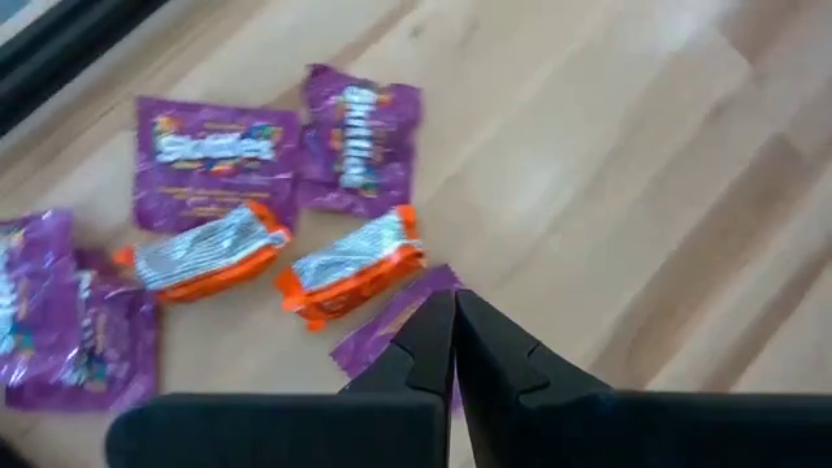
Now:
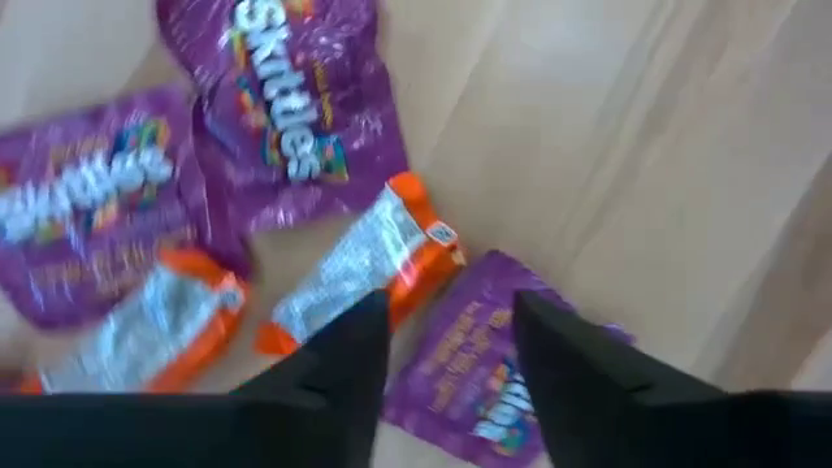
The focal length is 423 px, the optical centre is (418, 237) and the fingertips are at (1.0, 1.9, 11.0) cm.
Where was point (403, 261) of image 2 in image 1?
[392, 250]
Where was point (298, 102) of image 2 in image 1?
[364, 145]
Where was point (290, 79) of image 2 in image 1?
[363, 132]
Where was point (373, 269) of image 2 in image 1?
[372, 251]
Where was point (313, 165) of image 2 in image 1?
[357, 182]
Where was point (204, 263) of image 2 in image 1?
[270, 216]
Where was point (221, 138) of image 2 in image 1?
[311, 148]
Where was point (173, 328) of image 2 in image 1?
[230, 250]
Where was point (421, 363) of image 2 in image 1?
[377, 328]
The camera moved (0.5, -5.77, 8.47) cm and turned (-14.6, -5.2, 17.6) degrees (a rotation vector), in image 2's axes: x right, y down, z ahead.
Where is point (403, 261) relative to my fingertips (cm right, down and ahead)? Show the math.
Match in image 1: (392, 250)
Lens distortion: small
With the camera's turn undone = (392, 250) rotated by (14.6, 5.2, -17.6) degrees = (418, 144)
Disparity in y = 144 - 261 = -117 px
Pixels from centre = 144 - 237 = -93 px
Depth = (focal length * move down - pixels from centre * move ahead) / disparity = (423 * (-5.77) - (-93) * 8.47) / (-117) = (-2440.71 - (-787.71)) / (-117) = -1653 / (-117) = 14.1 cm
Right of the camera = (x - centre x) * depth / focal length = (403 - 418) * 14.1 / 423 = -0.5 cm
Down from the camera = (y - centre y) * depth / focal length = (261 - 237) * 14.1 / 423 = 0.8 cm
From the fingertips = (right, down, depth) - fingertips = (-0.5, 0.8, 14.1) - (1.0, 1.9, 11.0) = (-1.5, -1.1, 3.1) cm
Between the fingers? no
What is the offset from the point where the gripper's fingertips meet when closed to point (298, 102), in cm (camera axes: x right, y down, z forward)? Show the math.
Match in image 1: (364, 145)
Lens distortion: small
With the camera's turn undone = (364, 145) rotated by (14.6, 5.2, -17.6) degrees = (355, 43)
Disparity in y = 43 - 102 = -59 px
Pixels from centre = 43 - 237 = -194 px
Depth = (focal length * move down - pixels from centre * move ahead) / disparity = (423 * (-5.77) - (-194) * 8.47) / (-59) = (-2440.71 - (-1643.18)) / (-59) = -797.53 / (-59) = 13.5 cm
Right of the camera = (x - centre x) * depth / focal length = (298 - 418) * 13.5 / 423 = -3.8 cm
Down from the camera = (y - centre y) * depth / focal length = (102 - 237) * 13.5 / 423 = -4.3 cm
From the fingertips = (right, down, depth) - fingertips = (-3.8, -4.3, 13.5) - (1.0, 1.9, 11.0) = (-4.8, -6.2, 2.5) cm
Between the fingers? no
